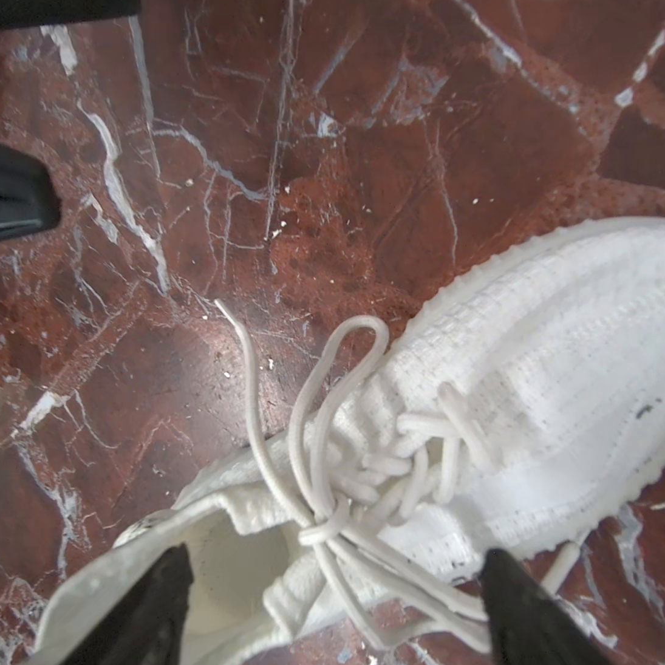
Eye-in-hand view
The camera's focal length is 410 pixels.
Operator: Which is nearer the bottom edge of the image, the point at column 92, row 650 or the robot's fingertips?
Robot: The point at column 92, row 650 is closer to the bottom edge than the robot's fingertips.
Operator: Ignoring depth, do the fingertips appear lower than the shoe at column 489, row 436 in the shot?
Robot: Yes.
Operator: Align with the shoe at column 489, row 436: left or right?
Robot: Going by the photo, right.
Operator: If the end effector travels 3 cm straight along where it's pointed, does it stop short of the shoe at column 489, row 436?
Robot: yes
